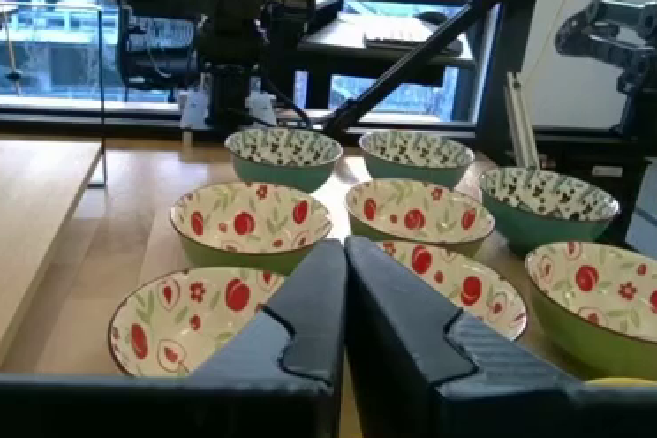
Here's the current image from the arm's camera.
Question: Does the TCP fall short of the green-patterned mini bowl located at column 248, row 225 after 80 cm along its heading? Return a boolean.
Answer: false

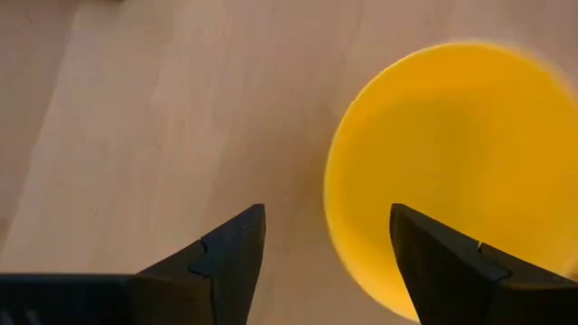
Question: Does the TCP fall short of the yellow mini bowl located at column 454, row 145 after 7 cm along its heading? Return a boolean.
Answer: false

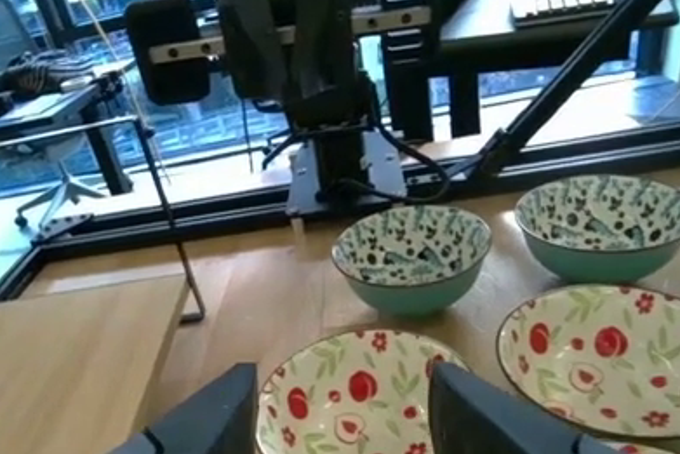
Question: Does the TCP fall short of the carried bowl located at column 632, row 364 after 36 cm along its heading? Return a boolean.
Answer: false

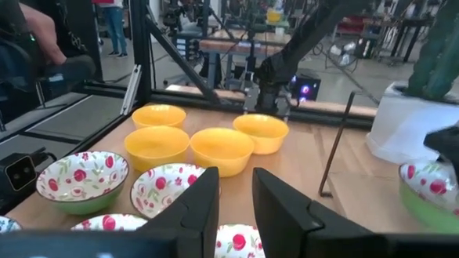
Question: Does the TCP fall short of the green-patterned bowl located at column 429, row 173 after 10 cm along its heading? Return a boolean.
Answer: true

